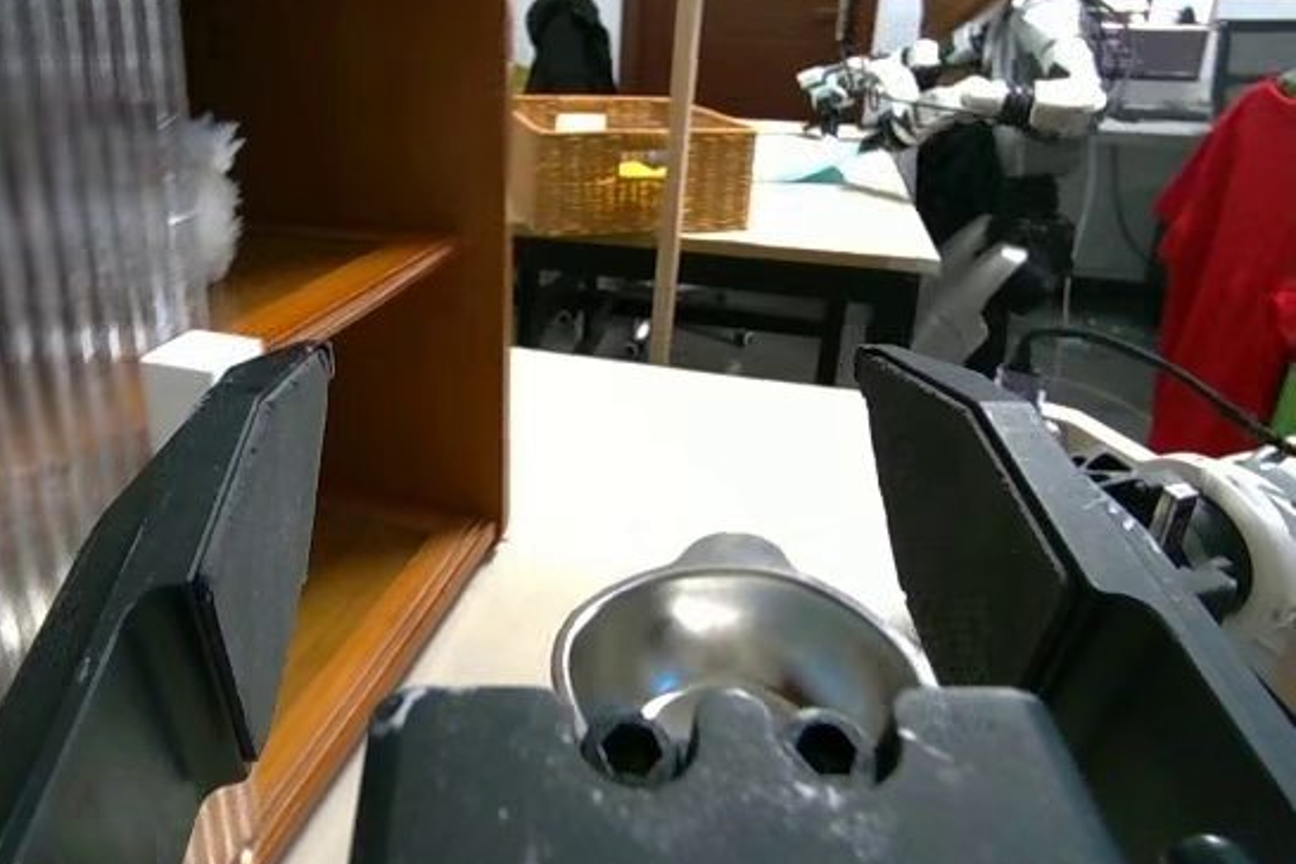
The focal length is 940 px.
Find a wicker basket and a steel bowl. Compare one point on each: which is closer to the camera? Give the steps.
Wicker basket: pixel (575, 181), depth ≈ 113.0 cm
Steel bowl: pixel (729, 615), depth ≈ 39.0 cm
Comparison: 39.0 < 113.0
Closer to the camera: steel bowl
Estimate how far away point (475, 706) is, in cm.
6.3
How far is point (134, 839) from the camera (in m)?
0.07
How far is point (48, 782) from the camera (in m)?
0.06
